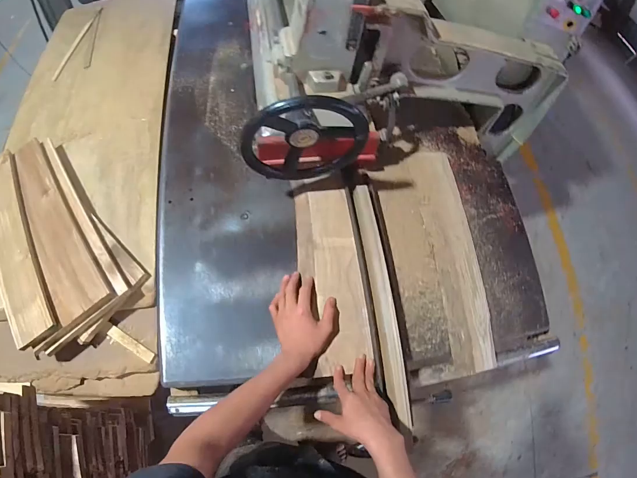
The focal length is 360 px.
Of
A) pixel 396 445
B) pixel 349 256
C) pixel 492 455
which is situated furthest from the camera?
pixel 492 455

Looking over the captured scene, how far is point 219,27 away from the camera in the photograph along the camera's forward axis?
1014 mm

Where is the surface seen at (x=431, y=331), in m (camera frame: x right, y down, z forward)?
(0.236, 0.187, 0.700)

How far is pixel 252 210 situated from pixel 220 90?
1.278 feet

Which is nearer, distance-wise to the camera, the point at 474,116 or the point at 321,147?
the point at 321,147

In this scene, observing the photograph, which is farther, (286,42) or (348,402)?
(286,42)

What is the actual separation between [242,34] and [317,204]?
68.5 centimetres

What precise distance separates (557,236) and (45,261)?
2.548m

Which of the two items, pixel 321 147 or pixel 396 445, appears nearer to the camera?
pixel 396 445

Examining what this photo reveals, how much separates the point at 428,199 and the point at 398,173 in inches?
3.71

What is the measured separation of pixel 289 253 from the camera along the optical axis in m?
0.728

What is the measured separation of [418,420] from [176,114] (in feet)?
4.962

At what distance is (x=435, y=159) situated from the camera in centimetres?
85.6

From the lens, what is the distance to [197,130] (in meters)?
0.823

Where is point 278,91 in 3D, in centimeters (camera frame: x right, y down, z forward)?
(-7.6, -30.3, 69.1)

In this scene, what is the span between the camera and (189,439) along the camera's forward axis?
14.51 inches

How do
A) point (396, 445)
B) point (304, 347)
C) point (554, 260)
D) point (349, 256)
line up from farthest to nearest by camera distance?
1. point (554, 260)
2. point (349, 256)
3. point (304, 347)
4. point (396, 445)

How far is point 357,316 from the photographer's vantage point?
67.2cm

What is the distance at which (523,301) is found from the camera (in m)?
0.764

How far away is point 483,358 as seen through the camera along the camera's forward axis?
676 mm

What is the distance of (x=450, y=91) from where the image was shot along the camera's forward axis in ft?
2.606

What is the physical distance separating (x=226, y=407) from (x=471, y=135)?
3.034ft

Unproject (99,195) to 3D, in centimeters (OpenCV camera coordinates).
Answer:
(-52.0, -11.5, 74.1)
